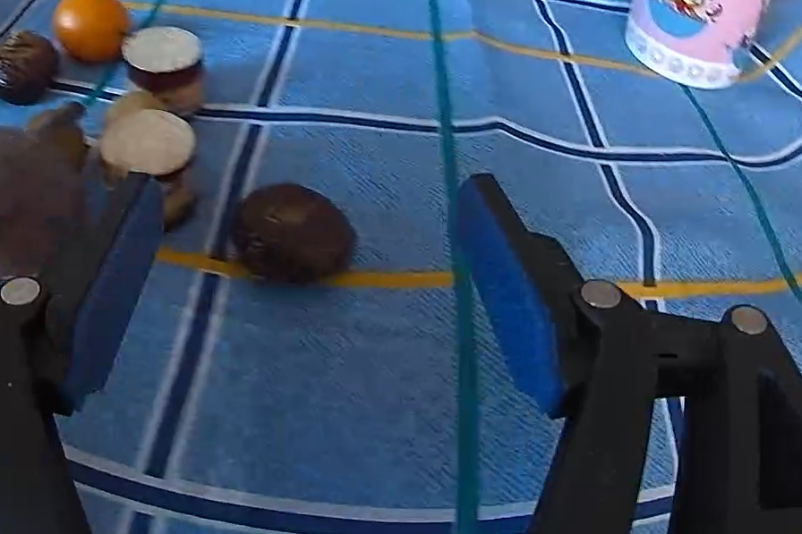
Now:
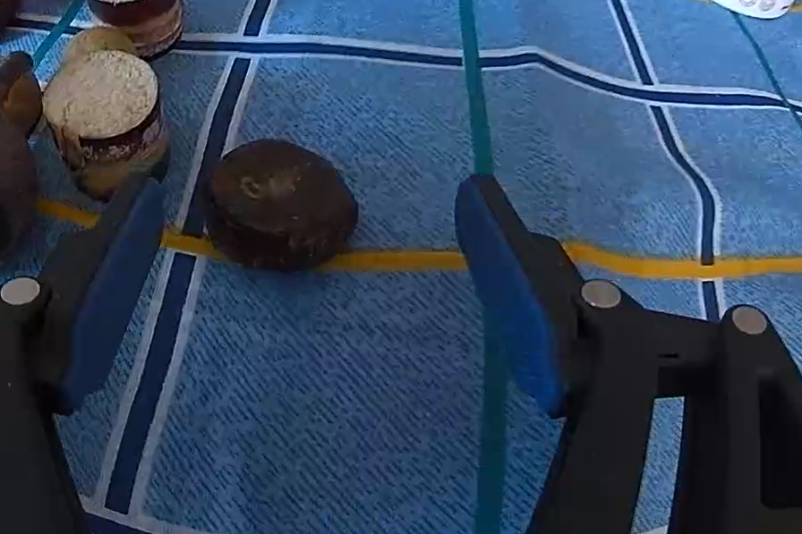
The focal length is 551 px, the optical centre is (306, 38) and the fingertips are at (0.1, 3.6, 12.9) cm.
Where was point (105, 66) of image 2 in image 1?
[149, 121]
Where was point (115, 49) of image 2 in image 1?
[155, 109]
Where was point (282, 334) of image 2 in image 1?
[294, 334]
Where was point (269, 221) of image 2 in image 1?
[285, 244]
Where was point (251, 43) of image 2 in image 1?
[262, 113]
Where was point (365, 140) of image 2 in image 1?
[359, 189]
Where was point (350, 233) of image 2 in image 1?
[349, 257]
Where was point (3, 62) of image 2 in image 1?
[59, 113]
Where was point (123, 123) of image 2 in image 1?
[167, 165]
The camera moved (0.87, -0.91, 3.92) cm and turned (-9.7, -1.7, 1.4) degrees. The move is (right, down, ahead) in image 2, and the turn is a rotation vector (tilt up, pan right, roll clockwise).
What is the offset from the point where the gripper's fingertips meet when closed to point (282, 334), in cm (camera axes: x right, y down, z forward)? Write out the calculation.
In image 1: (294, 334)
Lens distortion: noticeable, but triangulation still works here
Without the rotation = (294, 334) rotated by (9.7, 1.7, -1.4) degrees = (316, 223)
Shift in y = 223 - 334 = -111 px
Pixels from centre = 223 - 38 = 185 px
Depth = (focal length · move down - pixels from centre · move ahead) / shift = (551 · (-0.91) - 185 · 3.92) / (-111) = (-501.41 - 725.2) / (-111) = -1226.61 / (-111) = 11.1 cm
Right of the camera ≈ -0.5 cm
Down from the camera ≈ 6.7 cm
From the fingertips = (right, down, depth) - fingertips = (-0.5, 6.7, 11.1) - (0.1, 3.6, 12.9) = (-0.6, 3.1, -1.8) cm
Would closing now pinch that exact spot? no
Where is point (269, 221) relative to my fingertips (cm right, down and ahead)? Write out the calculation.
In image 1: (285, 244)
Lens distortion: small
Without the rotation = (285, 244) rotated by (9.7, 1.7, -1.4) degrees = (306, 143)
Shift in y = 143 - 221 = -78 px
Pixels from centre = 143 - 38 = 105 px
Depth = (focal length · move down - pixels from centre · move ahead) / shift = (551 · (-0.91) - 105 · 3.92) / (-78) = (-501.41 - 411.6) / (-78) = -913.01 / (-78) = 11.7 cm
Right of the camera ≈ -0.8 cm
Down from the camera ≈ 4.1 cm
From the fingertips = (right, down, depth) - fingertips = (-0.8, 4.1, 11.7) - (0.1, 3.6, 12.9) = (-0.9, 0.5, -1.2) cm
Would closing now pinch that exact spot? yes
